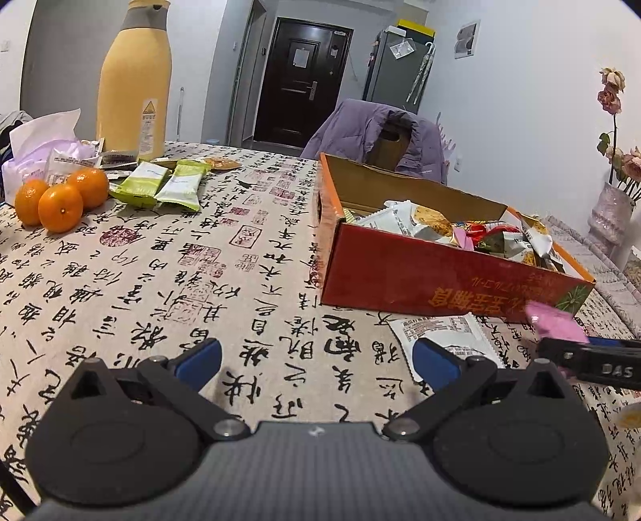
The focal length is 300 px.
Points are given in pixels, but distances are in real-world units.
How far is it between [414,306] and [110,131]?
20.45 inches

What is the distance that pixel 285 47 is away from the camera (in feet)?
11.995

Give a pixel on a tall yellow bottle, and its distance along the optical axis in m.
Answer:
(134, 80), 0.346 m

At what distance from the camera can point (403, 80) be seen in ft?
8.248

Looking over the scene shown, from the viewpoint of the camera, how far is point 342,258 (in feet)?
0.675

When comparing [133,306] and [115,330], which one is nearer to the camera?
[115,330]

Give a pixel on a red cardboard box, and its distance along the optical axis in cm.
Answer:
[400,276], 21.5 cm

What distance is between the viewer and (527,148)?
108.8 centimetres

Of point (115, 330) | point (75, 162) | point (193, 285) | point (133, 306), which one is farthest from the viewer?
point (75, 162)

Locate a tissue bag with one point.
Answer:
(36,136)

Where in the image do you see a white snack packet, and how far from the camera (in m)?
[445,334], 0.205 m

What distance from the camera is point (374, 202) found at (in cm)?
42.1

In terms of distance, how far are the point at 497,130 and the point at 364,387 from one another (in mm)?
1749

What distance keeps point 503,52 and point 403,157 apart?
115.4 cm

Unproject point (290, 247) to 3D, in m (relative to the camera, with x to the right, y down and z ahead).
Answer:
(-0.027, -0.019, 0.295)

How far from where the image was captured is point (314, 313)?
0.220 meters

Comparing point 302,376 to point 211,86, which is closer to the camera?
point 302,376

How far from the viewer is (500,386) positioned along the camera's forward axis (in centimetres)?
7.9

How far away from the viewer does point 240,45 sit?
8.465ft

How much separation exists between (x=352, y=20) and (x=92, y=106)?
12.281ft

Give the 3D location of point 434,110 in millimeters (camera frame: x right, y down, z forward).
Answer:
(1042, -1401, 2273)
